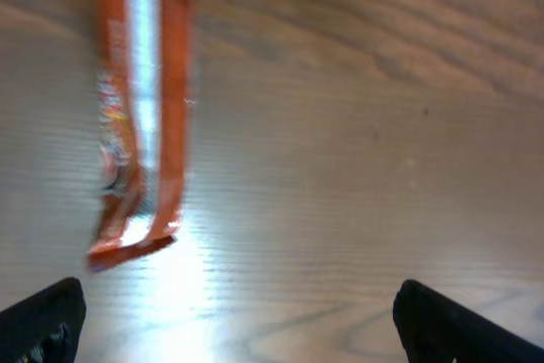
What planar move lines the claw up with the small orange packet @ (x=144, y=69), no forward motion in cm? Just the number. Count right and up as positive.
(-3.9, +5.4)

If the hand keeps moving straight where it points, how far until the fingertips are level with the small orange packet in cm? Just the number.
7.7

